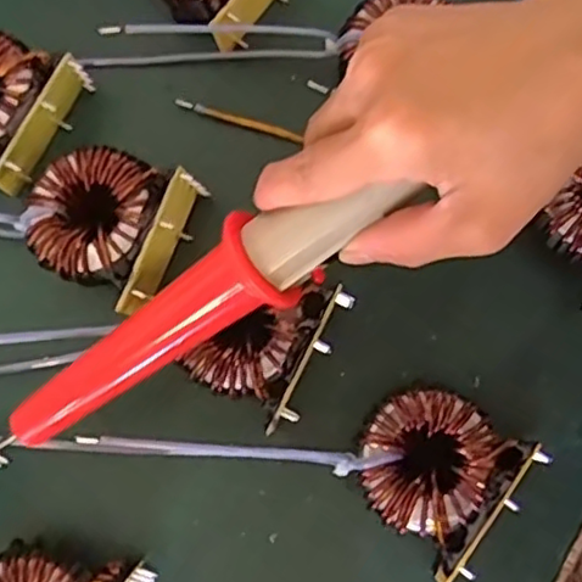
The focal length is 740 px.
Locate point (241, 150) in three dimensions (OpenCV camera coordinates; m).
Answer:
(-0.029, -0.083, 0.435)

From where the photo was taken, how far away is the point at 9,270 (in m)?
0.41

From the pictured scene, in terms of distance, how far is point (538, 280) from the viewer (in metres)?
0.39

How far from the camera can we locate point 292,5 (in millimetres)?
422

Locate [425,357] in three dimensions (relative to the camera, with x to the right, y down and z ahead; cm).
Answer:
(7.1, 3.5, 38.9)

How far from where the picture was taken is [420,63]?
8.72 inches

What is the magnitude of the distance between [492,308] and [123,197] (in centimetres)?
19.7

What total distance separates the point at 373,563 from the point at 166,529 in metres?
0.10

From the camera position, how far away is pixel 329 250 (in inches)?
10.99

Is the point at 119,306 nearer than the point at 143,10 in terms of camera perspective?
Yes

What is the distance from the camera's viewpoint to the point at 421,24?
234 millimetres

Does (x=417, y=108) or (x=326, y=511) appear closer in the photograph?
(x=417, y=108)

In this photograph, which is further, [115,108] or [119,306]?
[115,108]

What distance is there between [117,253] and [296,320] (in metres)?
0.09

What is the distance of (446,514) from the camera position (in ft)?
1.12

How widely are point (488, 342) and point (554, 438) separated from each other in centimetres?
5.8

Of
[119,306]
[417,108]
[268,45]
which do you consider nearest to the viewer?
[417,108]

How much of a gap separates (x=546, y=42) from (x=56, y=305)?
280mm

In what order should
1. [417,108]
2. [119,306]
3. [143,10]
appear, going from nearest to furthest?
1. [417,108]
2. [119,306]
3. [143,10]

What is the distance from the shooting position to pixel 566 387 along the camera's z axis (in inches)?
14.93

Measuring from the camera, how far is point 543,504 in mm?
370

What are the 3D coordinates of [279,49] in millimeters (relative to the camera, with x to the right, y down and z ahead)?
(-6, -133, 403)

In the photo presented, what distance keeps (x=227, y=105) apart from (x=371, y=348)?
0.525 feet
